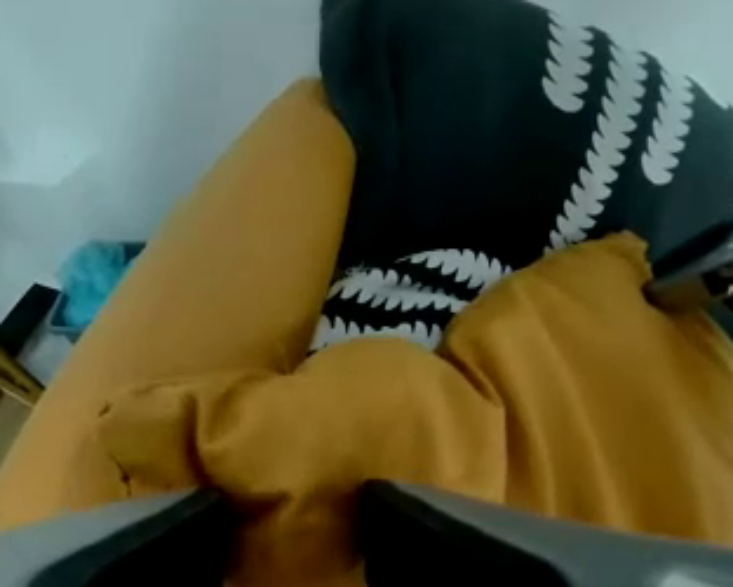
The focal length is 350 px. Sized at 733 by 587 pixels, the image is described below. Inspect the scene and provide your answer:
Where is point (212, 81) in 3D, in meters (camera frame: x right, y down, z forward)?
(-0.180, -0.269, 0.380)

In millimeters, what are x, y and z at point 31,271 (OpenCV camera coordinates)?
(-726, -63, 570)

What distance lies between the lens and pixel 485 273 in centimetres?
38.3

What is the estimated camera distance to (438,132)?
325 millimetres

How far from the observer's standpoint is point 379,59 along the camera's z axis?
0.29 m

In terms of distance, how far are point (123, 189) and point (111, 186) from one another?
0.075ft

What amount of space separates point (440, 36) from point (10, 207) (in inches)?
29.14

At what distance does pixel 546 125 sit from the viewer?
1.034 feet

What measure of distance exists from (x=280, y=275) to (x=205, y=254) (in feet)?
0.13

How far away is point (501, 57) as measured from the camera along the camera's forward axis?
29.1cm

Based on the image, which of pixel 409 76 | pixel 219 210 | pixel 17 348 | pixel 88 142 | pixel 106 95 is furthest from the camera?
pixel 17 348

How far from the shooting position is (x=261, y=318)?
6.30 inches

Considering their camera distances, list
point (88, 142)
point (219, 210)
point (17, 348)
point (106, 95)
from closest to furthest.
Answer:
point (219, 210) → point (106, 95) → point (88, 142) → point (17, 348)

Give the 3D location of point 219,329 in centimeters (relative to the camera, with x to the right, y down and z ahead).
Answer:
(-6.4, 1.6, 14.5)

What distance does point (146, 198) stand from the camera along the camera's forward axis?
511 mm

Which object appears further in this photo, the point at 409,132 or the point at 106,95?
the point at 106,95

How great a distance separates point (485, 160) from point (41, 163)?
65.2 centimetres

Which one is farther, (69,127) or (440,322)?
(69,127)

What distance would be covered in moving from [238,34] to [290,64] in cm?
7.0

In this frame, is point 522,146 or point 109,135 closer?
point 522,146

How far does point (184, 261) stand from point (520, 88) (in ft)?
1.06

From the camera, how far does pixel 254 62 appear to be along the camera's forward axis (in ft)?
1.20

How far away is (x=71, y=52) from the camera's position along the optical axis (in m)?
0.33
